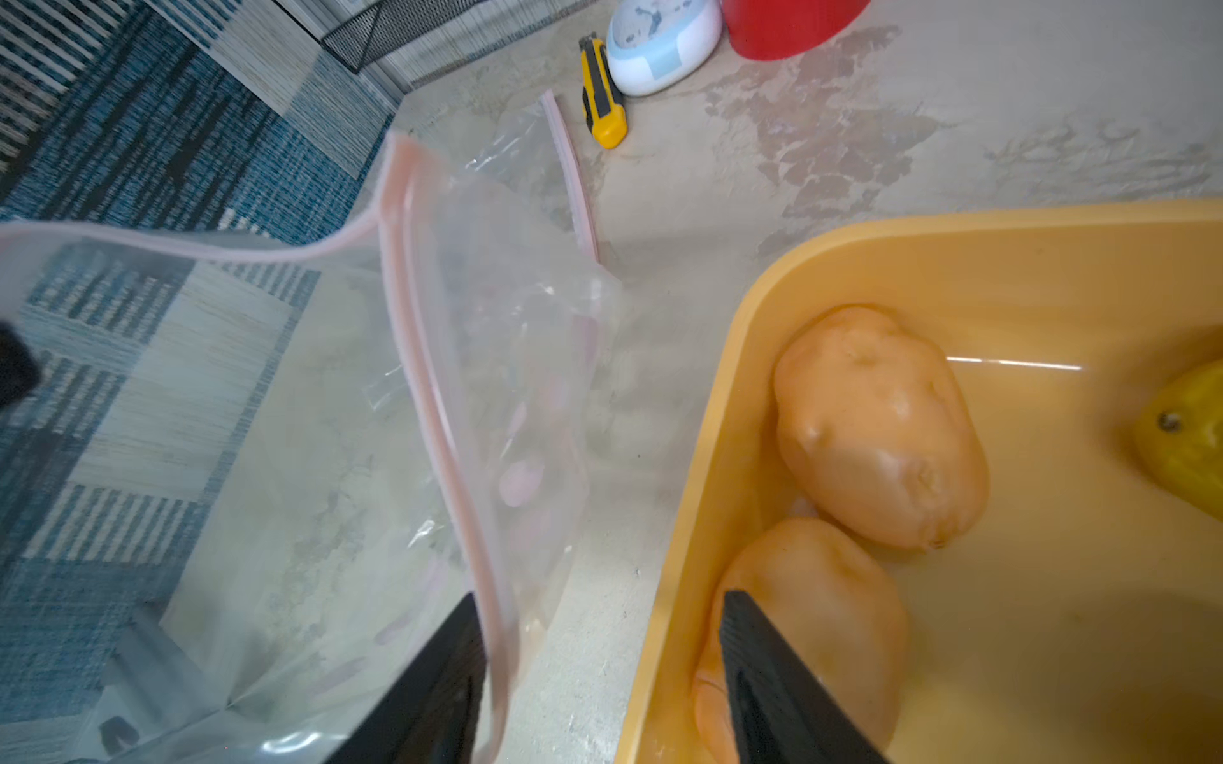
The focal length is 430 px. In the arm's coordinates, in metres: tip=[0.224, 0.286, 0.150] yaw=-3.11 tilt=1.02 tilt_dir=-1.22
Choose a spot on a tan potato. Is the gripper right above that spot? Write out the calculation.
Tan potato: pixel (876, 436)
Spot straight below the gripper: (741, 622)
Offset right in the picture ~ 0.069 m
Offset up in the picture ~ 0.058 m
Picture right, in the arm's axes = (cos(yaw), sin(yaw)) = (cos(-3.11), sin(-3.11)) = (-1.000, -0.032)
Picture up, in the arm's axes = (-sin(yaw), cos(yaw)) = (0.032, -1.000)
Move = offset right * picture right + offset up * picture up = 0.069 * (-1.000, -0.032) + 0.058 * (0.032, -1.000) = (-0.067, -0.060) m
Target = tip + move = (0.224, 0.286) + (-0.067, -0.060) = (0.157, 0.226) m
Distance to move = sqrt((-0.067)**2 + (-0.060)**2) = 0.090 m
Lined up (within 0.02 m)? 0.090 >= 0.02, so no
